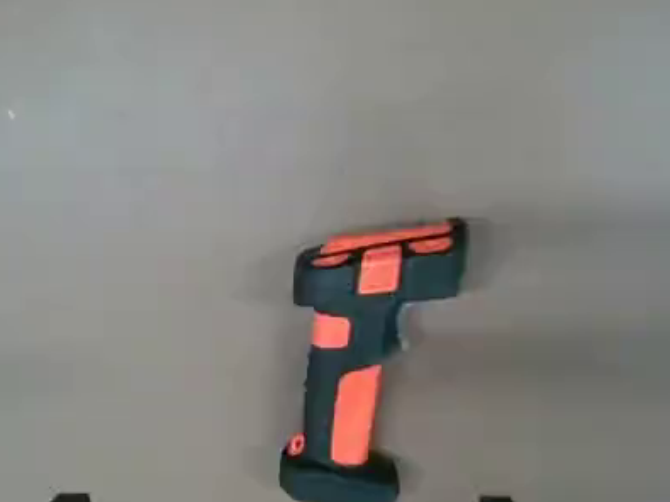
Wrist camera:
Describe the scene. A black and orange handheld scanner with a pistol grip lies on a plain grey surface. Small dark tips show at the bottom edge of the view, and the rest of the surface is mostly bare.
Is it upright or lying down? It is lying on its side.
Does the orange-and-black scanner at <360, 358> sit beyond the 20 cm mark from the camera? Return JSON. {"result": true}
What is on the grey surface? A black and orange handheld scanner is on the grey surface.
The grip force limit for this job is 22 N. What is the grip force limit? The grip force limit is 22 N.
